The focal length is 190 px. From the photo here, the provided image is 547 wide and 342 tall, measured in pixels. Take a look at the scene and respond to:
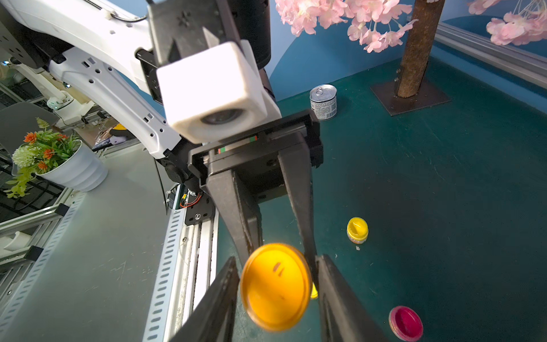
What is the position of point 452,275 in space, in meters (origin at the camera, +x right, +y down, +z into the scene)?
(0.260, 0.158, 0.280)

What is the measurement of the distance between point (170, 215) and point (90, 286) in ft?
0.657

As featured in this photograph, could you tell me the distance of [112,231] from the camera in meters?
0.504

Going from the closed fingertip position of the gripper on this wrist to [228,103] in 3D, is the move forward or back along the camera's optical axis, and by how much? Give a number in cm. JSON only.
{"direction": "back", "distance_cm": 3.5}

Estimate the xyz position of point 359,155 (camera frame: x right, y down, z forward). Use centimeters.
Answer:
(20.1, -1.0, 45.5)

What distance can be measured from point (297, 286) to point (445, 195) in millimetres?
401

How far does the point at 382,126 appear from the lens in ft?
1.611

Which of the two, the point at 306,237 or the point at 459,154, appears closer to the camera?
the point at 306,237

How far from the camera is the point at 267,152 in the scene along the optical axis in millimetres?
141

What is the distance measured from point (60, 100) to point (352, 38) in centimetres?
143.9

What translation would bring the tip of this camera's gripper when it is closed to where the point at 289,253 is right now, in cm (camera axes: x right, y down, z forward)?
(0.6, -1.0, -0.4)

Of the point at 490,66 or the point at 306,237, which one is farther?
the point at 490,66

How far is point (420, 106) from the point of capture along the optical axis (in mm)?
495

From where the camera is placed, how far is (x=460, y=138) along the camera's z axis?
16.28 inches

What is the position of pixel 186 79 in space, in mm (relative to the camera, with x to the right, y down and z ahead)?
(-29, -25, 62)

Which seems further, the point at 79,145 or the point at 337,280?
the point at 79,145

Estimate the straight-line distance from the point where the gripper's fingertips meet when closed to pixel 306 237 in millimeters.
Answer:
32

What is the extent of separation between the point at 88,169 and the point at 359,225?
2.586 feet

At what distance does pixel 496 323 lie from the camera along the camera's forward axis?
0.795 ft

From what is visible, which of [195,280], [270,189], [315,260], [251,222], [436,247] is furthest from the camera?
[195,280]

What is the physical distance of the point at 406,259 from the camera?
30.6 centimetres

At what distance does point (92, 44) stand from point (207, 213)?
0.337m

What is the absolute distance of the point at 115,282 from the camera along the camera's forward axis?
0.414 meters

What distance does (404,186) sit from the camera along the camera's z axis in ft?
1.246

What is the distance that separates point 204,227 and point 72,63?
1.134 feet

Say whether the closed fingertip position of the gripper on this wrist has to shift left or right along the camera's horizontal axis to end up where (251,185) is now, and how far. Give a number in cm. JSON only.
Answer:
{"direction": "left", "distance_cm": 1.9}

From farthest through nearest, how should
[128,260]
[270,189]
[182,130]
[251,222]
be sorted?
1. [128,260]
2. [270,189]
3. [251,222]
4. [182,130]
